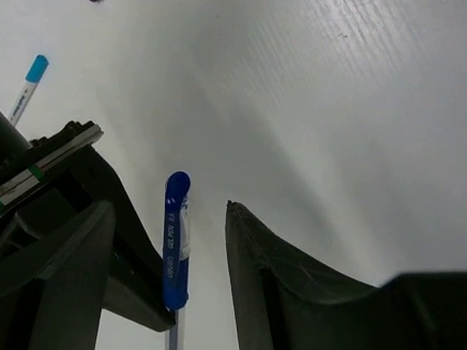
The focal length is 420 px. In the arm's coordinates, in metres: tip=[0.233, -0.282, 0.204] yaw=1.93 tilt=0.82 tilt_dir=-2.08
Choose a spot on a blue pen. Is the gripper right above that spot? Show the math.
Blue pen: at (177, 244)
Going straight down, the gripper lands at: (166, 212)
Error right in the picture ≈ 0.003 m
Error up in the picture ≈ -0.013 m
Picture right, in the arm's axes = (cos(yaw), sin(yaw)) = (cos(1.93), sin(1.93)) = (-0.352, 0.936)
Picture up, in the arm's axes = (-sin(yaw), cos(yaw)) = (-0.936, -0.352)
Move = error right × picture right + error up × picture up = 0.003 × (-0.352, 0.936) + (-0.013) × (-0.936, -0.352) = (0.011, 0.007) m
Target = tip + move = (0.233, -0.282) + (0.011, 0.007) = (0.244, -0.275) m
Length of the move = √(0.011² + 0.007²) = 0.013 m
Lined up (within 0.02 m)? 0.013 < 0.02, so yes
